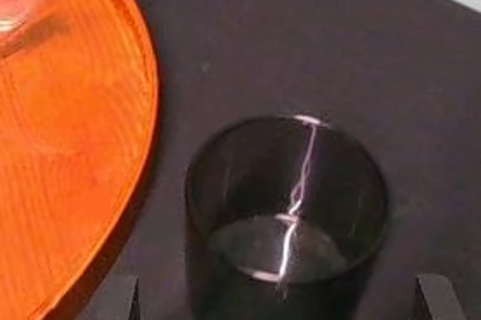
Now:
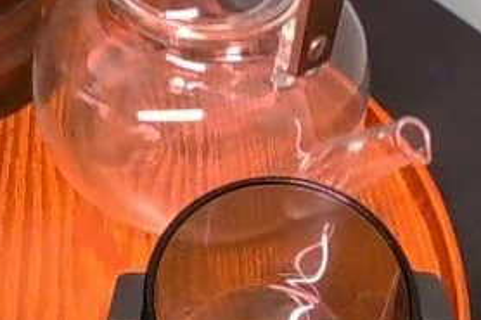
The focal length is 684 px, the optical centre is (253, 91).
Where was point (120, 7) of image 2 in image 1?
out of view
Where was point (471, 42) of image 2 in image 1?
out of view
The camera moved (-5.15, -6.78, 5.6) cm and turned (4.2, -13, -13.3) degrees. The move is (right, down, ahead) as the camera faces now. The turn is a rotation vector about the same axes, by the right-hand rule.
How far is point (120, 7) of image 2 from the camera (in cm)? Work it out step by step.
Same point in image 1: out of view, so can't triangulate
Depth by eye ≈ 24.7 cm
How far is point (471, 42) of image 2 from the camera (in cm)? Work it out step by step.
Same point in image 1: out of view, so can't triangulate
Depth by eye ≈ 40.9 cm
